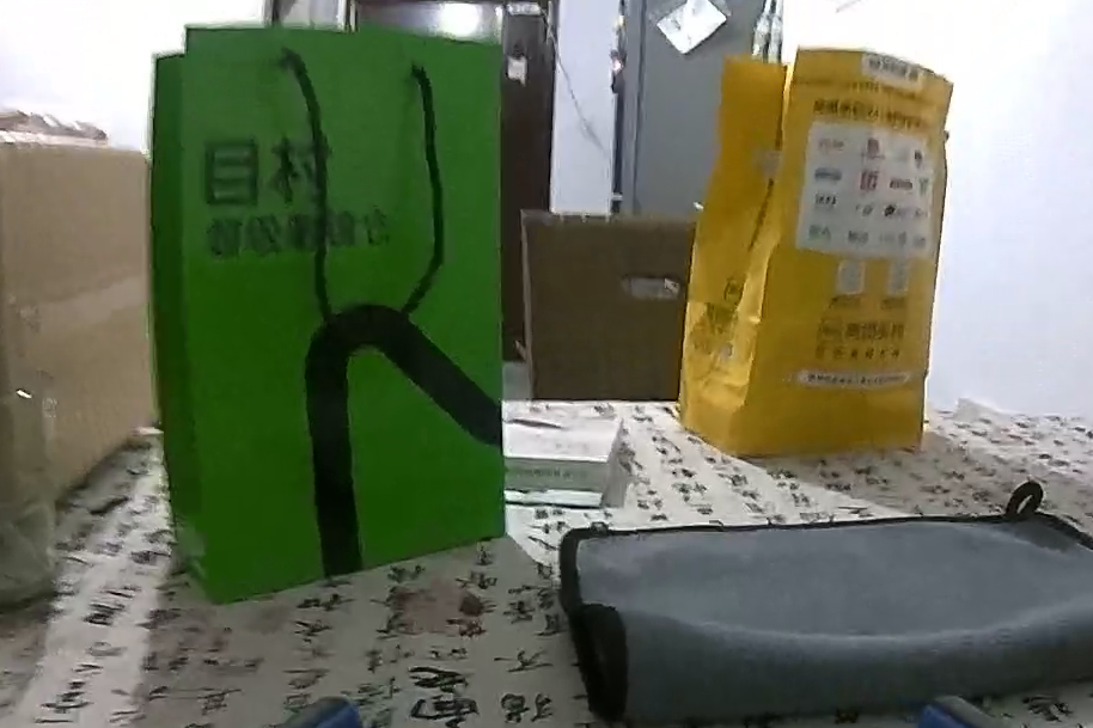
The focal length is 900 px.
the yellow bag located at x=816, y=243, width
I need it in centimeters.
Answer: 19.3 cm
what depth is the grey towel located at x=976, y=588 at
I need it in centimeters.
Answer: 39.7 cm
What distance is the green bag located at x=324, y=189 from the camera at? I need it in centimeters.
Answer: 38.1 cm
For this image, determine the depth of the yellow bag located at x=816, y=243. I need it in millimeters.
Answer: 620 mm
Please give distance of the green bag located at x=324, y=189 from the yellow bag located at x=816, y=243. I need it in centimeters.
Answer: 36.4 cm
